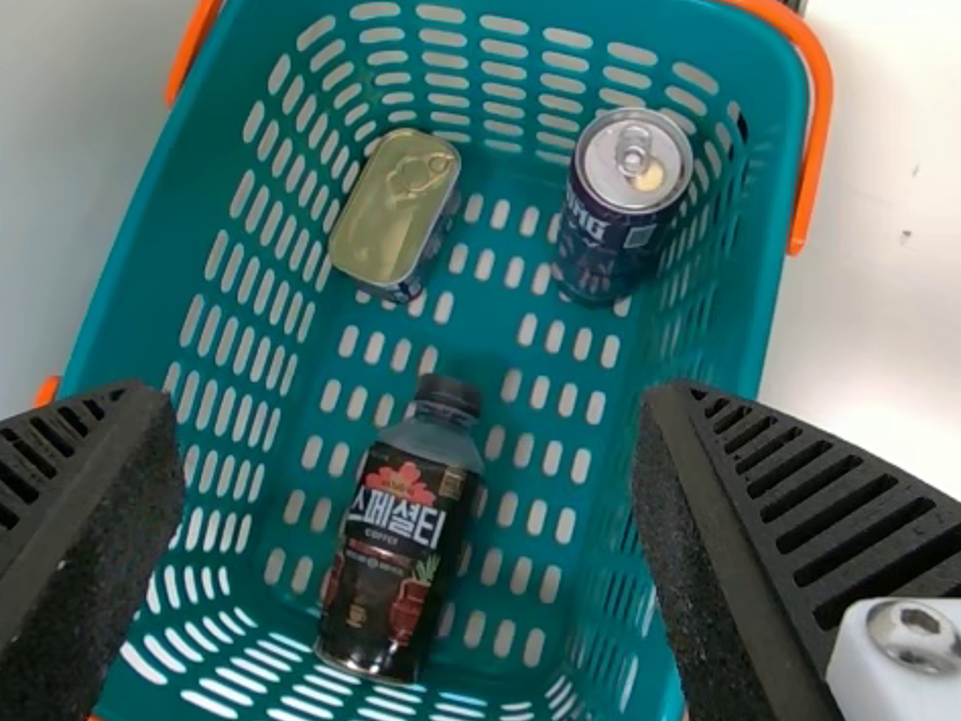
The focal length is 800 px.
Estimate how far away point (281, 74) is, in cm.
39.7
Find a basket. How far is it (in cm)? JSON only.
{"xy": [116, 313], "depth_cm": 31.5}
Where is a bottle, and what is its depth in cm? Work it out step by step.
Pixel: (401, 537)
Endpoints: (361, 676), (446, 377)
Apparent size = √((446 - 361)² + (676 - 377)²) = 311 px
Actual size ≈ 16.2 cm
Depth = focal length · actual size / apparent size = 800 · 16.2 / 311 = 41.7 cm
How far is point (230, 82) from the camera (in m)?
0.357
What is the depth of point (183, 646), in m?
0.376
